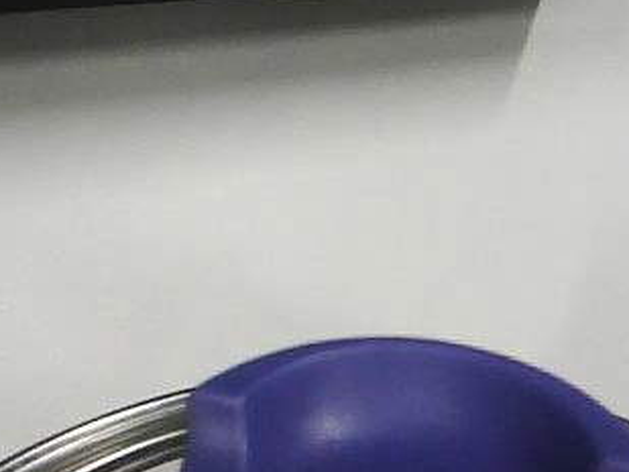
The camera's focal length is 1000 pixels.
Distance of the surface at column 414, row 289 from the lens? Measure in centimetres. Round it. 49cm
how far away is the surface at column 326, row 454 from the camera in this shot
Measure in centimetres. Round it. 12cm
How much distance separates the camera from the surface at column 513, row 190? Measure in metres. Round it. 0.50m
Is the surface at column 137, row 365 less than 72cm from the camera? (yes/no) yes
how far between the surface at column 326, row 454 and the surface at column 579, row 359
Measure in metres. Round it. 0.47m
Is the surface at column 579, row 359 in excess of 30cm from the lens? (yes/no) yes
